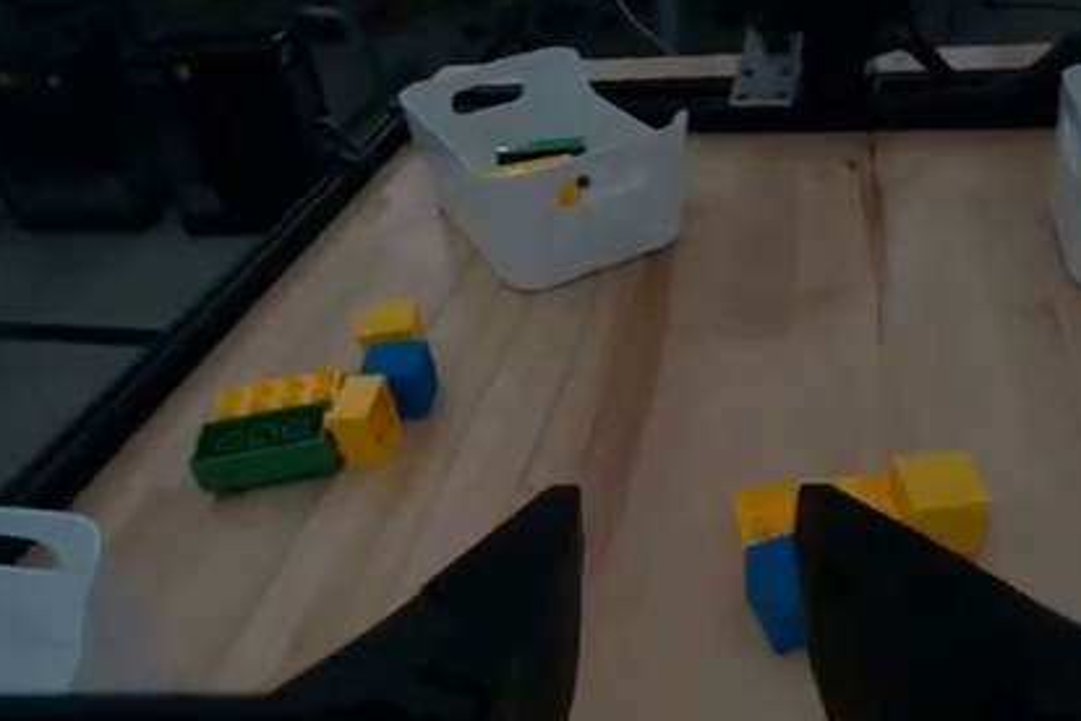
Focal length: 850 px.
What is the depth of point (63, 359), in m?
2.116
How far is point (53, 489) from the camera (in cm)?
40.6
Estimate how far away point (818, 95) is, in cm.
65.6
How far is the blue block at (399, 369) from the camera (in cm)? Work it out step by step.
Physical size ≈ 3.6 cm
Endpoints: (399, 340), (399, 411)
Apparent size = 411 - 340 = 71 px
Distance = focal length · physical size / apparent size = 850 · 3.6 / 71 = 43.1 cm
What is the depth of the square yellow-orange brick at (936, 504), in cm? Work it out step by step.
Physical size ≈ 3.4 cm
Endpoints: (894, 504), (988, 504)
Apparent size = 988 - 894 = 94 px
Distance = focal length · physical size / apparent size = 850 · 3.4 / 94 = 30.7 cm
